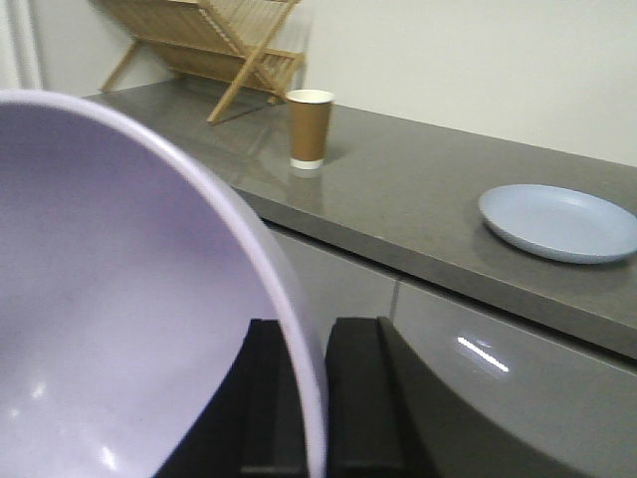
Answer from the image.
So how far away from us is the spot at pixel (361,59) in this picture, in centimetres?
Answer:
Around 130.7 centimetres
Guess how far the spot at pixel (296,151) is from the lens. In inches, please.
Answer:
Around 36.8 inches
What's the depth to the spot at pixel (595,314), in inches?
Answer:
Around 23.2 inches
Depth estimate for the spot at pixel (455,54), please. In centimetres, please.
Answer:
Around 116.4 centimetres
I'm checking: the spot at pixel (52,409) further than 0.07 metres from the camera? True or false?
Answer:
True
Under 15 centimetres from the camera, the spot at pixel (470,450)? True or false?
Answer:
True
